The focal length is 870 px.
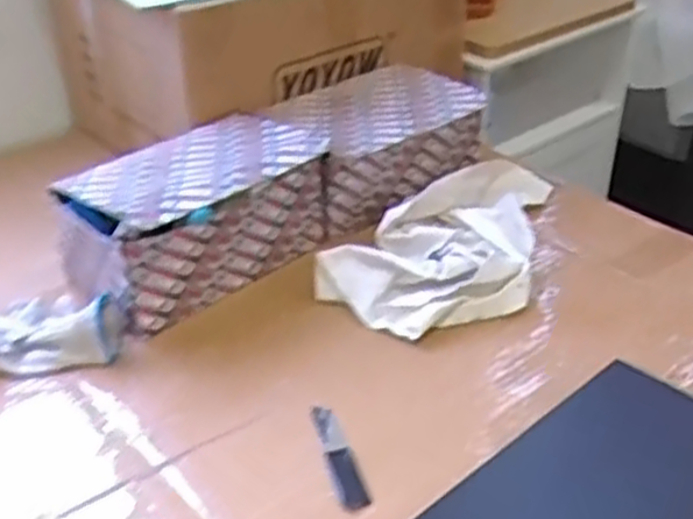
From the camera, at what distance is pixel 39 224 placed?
0.990 metres

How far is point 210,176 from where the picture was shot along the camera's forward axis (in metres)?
0.838

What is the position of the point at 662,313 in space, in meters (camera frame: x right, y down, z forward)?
(0.333, 0.057, 0.914)

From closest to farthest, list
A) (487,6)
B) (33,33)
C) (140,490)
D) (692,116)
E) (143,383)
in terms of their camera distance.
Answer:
1. (140,490)
2. (143,383)
3. (33,33)
4. (487,6)
5. (692,116)

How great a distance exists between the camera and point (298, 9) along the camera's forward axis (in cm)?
116.7

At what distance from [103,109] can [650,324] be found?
2.408ft

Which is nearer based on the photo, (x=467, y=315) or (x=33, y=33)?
(x=467, y=315)

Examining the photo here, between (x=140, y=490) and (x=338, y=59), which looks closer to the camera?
(x=140, y=490)

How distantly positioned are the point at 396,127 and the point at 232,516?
506 millimetres

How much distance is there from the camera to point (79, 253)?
0.850m

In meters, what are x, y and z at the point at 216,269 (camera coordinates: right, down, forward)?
(-0.128, 0.010, 0.861)

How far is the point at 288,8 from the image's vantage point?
116.3 cm

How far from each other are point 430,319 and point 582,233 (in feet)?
0.902

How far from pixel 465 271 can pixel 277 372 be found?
0.218m

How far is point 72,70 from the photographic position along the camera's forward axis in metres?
1.168

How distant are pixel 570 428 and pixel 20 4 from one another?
1.070 metres

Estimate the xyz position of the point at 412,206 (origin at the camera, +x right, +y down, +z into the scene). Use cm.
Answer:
(7.3, -5.8, 95.8)

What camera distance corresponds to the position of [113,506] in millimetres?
639

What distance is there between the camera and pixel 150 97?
1.040 m

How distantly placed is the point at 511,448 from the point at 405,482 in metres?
0.085

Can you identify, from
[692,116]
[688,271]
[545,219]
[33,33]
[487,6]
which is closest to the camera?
[688,271]

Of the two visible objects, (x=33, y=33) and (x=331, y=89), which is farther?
(x=33, y=33)

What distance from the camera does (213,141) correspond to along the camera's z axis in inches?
36.73
